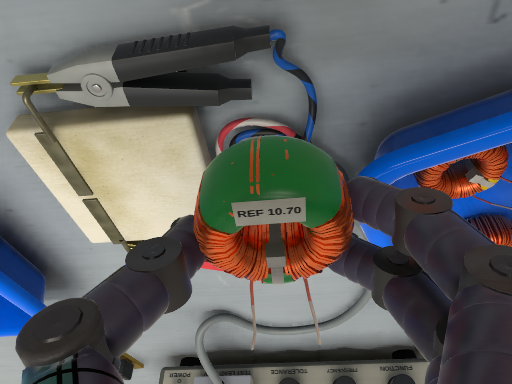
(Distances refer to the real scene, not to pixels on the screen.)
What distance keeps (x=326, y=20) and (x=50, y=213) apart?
17.7 centimetres

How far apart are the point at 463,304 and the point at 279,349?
35.5 centimetres

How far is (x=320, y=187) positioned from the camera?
0.07m

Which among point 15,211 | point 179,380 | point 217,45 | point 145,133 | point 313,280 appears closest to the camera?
point 217,45

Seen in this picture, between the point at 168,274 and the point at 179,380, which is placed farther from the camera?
the point at 179,380

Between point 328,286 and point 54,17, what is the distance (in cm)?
23.1

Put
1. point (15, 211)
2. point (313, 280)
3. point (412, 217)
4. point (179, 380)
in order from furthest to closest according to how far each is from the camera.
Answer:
point (179, 380) > point (313, 280) > point (15, 211) > point (412, 217)

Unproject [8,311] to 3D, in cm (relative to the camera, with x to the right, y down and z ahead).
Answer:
(-17.2, 8.3, 26.1)

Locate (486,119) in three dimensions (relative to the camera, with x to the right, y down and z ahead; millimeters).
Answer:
(77, -24, 126)

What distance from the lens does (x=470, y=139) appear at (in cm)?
12.5

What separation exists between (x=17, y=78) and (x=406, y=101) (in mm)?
152

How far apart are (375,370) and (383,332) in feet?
0.13

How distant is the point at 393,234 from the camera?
0.257 feet

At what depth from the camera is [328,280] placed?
0.27 meters

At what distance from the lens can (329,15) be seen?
0.13 m

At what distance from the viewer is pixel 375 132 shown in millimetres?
167

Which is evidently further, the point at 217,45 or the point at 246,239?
the point at 217,45

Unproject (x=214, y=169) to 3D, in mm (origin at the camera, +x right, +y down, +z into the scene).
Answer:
(-9, -5, 80)

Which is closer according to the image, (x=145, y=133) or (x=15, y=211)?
(x=145, y=133)

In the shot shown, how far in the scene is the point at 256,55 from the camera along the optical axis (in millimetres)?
140

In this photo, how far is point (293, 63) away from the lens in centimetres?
14.2

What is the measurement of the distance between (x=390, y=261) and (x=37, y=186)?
0.599 ft

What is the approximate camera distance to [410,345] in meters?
0.37
